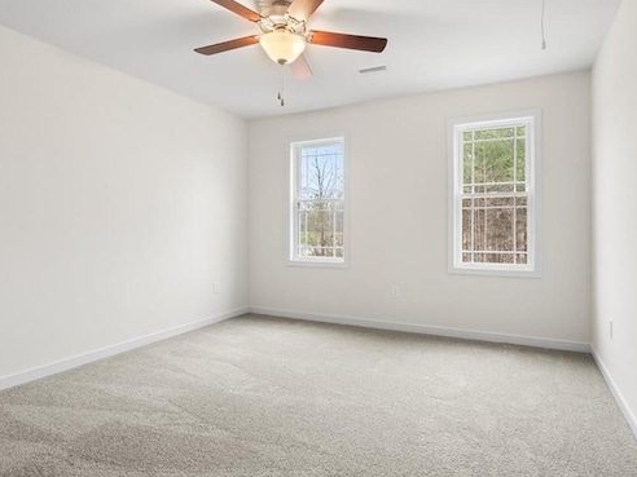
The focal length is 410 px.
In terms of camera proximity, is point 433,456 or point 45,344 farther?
point 45,344

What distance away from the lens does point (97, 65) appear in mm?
3641

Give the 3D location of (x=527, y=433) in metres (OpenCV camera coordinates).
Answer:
(1.16, 1.08, 2.20)

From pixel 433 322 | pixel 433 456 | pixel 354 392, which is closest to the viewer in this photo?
pixel 433 456

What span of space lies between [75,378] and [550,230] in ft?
13.6

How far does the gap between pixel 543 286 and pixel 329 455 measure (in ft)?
8.77

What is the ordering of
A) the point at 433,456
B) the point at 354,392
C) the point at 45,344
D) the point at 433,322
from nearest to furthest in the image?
the point at 433,456 < the point at 354,392 < the point at 45,344 < the point at 433,322

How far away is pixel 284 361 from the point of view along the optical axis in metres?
3.54

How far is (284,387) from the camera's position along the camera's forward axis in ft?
9.80

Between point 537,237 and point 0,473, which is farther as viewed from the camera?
point 537,237

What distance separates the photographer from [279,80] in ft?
12.9

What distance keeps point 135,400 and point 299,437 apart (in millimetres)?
1237

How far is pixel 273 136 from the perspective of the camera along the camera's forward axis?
17.1 feet

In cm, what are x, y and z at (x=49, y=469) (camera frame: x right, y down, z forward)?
(-125, 108, 206)

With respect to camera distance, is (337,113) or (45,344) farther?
(337,113)

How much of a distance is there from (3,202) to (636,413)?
167 inches

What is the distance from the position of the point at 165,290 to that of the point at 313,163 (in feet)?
7.33

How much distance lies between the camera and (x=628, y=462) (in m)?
1.88

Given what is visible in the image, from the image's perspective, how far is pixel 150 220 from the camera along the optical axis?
419cm

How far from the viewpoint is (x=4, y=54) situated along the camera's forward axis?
3.05 m

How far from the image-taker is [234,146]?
5.22 metres

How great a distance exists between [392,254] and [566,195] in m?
1.79

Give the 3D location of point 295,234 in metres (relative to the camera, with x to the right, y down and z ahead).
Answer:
(-0.27, -0.05, 5.22)
